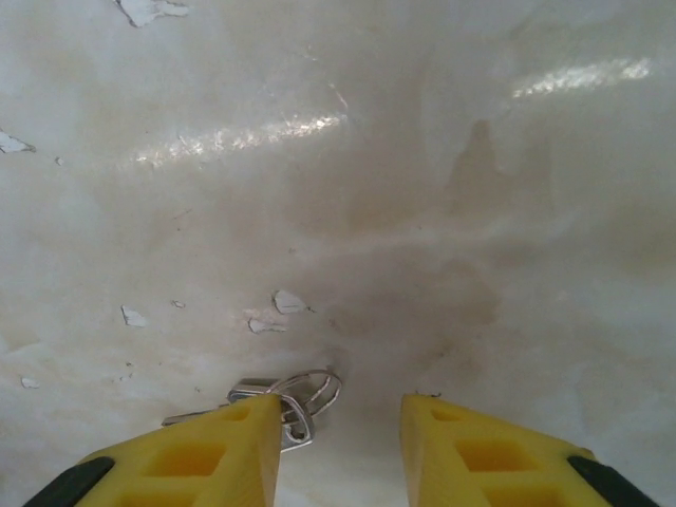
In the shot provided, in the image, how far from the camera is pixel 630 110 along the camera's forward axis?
0.075m

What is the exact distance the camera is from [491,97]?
0.079m

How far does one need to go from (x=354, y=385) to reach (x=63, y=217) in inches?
3.52

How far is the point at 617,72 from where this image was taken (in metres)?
0.074

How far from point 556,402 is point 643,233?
0.147 ft

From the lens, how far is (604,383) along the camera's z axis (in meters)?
0.096

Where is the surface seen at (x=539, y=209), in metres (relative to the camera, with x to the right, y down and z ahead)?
(0.041, -0.010, 0.085)

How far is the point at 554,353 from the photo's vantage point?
0.315 ft

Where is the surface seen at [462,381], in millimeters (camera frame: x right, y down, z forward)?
(31, 31, 104)

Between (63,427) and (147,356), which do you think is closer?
(147,356)

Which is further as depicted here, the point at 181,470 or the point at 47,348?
the point at 47,348

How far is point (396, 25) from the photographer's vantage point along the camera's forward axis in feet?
0.256

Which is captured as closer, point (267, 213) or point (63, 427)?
point (267, 213)

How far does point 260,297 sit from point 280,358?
1.9 centimetres

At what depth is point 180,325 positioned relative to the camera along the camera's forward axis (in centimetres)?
11.5

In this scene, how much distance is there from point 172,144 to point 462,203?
67 mm

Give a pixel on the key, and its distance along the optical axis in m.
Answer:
[306,413], 0.116 m

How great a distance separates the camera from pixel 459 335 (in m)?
0.099
